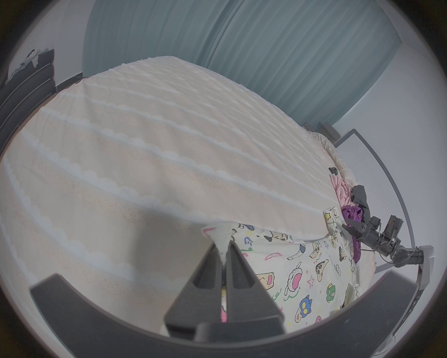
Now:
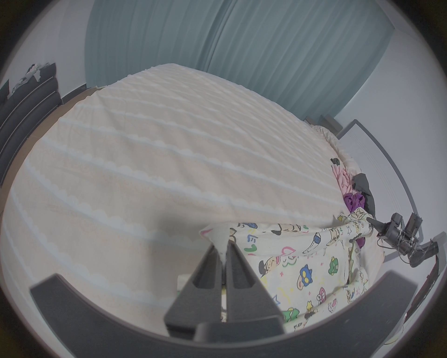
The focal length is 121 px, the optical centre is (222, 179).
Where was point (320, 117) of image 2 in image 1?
[318, 124]
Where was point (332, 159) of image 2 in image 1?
[330, 168]
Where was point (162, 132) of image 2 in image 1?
[143, 128]
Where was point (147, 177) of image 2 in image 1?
[116, 188]
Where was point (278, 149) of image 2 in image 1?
[279, 155]
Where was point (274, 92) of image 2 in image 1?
[274, 95]
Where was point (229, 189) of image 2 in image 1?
[223, 207]
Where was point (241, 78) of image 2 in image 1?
[242, 78]
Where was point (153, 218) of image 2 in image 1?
[120, 246]
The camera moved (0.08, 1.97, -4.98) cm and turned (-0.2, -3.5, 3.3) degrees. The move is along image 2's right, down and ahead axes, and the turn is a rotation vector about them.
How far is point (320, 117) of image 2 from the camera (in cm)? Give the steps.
Same point in image 1: (318, 124)
Lens distortion: too large to triangulate
Depth by eye: about 127.4 cm
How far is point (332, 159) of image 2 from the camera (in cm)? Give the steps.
Same point in image 1: (330, 168)
Lens distortion: too large to triangulate
Depth by eye: about 64.4 cm
